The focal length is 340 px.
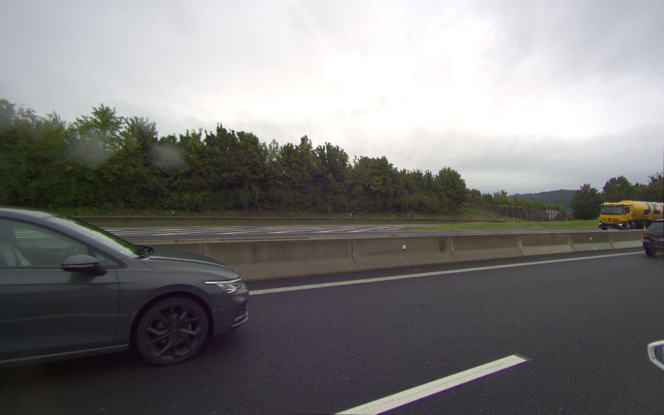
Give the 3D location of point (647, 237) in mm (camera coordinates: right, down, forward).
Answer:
(11148, 932, 12144)

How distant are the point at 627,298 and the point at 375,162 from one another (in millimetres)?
55798

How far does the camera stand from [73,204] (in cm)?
3268

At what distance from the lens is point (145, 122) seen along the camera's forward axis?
39.7 metres

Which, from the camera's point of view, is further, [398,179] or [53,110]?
[398,179]

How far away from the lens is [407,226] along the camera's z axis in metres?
31.6

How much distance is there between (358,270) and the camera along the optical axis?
828 cm

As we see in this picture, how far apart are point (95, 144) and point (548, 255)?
4220 cm

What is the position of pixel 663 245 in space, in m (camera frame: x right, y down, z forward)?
(11.65, 1.21, 12.05)

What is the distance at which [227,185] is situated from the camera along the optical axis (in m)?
43.4

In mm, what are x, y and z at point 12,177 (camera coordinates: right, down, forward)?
(-27617, -2699, 29238)

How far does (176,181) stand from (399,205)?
39596 mm

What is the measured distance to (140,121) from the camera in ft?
131

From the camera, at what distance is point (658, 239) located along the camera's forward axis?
12207mm

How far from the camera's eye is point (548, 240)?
13.1 metres

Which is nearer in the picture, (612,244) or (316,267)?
(316,267)

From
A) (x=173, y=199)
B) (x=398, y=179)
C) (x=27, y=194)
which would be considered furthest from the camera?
(x=398, y=179)

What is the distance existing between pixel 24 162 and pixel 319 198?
32.3m

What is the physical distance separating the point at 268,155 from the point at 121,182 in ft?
58.5

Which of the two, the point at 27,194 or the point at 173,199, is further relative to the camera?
the point at 173,199

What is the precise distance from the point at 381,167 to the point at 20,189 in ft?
162

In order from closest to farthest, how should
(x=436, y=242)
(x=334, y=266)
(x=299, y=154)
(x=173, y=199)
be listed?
(x=334, y=266)
(x=436, y=242)
(x=173, y=199)
(x=299, y=154)

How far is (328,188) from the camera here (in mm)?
53391
